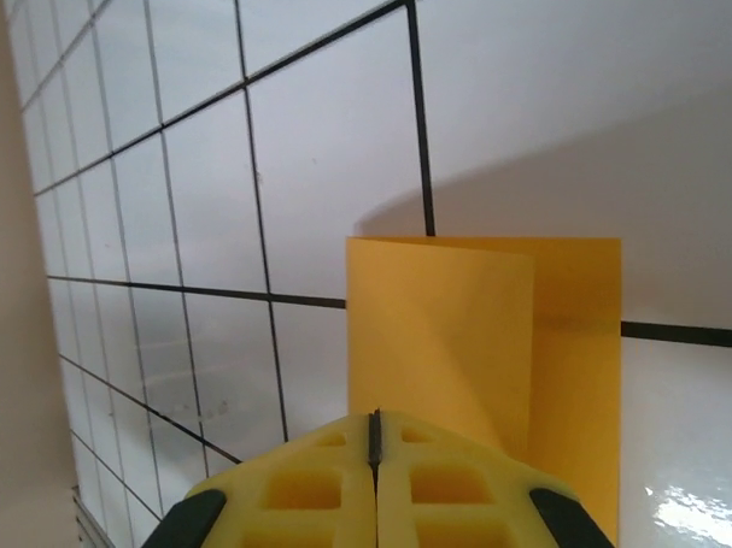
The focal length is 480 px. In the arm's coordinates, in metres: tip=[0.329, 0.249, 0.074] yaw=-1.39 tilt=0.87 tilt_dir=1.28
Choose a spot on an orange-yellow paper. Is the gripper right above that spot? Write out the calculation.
Orange-yellow paper: at (487, 337)
Going straight down, the gripper lands at: (509, 376)
Error right in the picture ≈ -0.006 m
Error up in the picture ≈ 0.009 m
Picture right, in the arm's axes = (cos(yaw), sin(yaw)) = (cos(-1.39), sin(-1.39)) = (0.180, -0.984)
Picture up, in the arm's axes = (-sin(yaw), cos(yaw)) = (0.984, 0.180)
Move = error right · picture right + error up · picture up = -0.006 · (0.180, -0.984) + 0.009 · (0.984, 0.180) = (0.008, 0.008) m
Goal = tip + move = (0.329, 0.249) + (0.008, 0.008) = (0.337, 0.257) m
Length of the move = √(0.008² + 0.008²) = 0.011 m
Lined up (within 0.02 m)? 0.011 < 0.02, so yes
